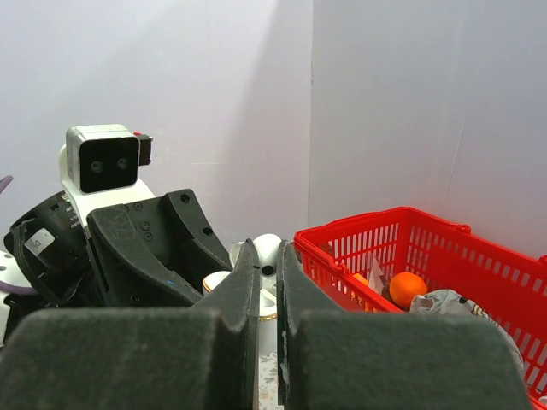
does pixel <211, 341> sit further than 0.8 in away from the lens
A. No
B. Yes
B.
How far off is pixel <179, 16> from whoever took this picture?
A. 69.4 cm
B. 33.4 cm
A.
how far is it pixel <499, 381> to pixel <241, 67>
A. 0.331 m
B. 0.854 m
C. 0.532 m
B.
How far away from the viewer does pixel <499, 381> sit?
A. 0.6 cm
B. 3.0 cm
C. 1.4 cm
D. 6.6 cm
B.
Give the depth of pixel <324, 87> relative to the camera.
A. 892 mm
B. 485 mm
A.
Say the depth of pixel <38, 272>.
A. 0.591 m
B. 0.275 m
B.
